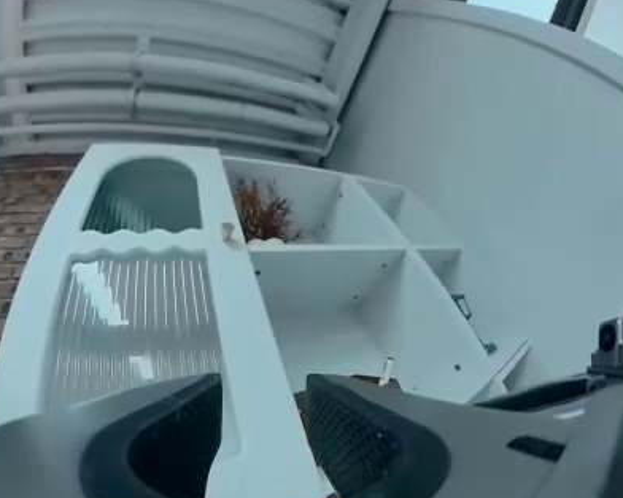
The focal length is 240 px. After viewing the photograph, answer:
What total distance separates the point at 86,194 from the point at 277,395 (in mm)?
404

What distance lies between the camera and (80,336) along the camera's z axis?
163mm

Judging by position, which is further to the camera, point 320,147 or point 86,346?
point 320,147

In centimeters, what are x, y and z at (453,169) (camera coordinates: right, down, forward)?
(59.0, -32.2, 92.7)

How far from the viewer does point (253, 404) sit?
0.192 m

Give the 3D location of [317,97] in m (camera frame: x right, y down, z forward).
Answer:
(0.050, -0.758, 1.112)

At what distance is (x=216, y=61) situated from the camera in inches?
43.42

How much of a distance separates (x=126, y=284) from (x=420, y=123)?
1.252m

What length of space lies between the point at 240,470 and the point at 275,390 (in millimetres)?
79

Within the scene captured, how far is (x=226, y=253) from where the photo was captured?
1.011ft

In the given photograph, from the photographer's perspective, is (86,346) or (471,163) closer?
(86,346)

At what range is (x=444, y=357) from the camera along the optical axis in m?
0.465

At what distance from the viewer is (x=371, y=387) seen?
8.9 centimetres

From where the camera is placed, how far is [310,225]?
33.01 inches

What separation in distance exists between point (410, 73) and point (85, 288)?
4.749ft

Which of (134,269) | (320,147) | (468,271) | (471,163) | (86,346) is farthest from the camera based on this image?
(320,147)

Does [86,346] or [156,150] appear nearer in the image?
[86,346]

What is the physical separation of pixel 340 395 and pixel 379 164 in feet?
4.354

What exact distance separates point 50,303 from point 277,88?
1169 mm

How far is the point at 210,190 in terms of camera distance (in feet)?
1.303

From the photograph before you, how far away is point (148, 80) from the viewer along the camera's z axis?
2.882 feet

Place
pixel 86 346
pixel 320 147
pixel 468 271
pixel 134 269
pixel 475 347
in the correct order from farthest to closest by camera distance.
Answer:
pixel 320 147 → pixel 468 271 → pixel 475 347 → pixel 134 269 → pixel 86 346

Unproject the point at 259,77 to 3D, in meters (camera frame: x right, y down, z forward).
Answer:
(-0.203, -0.777, 0.935)
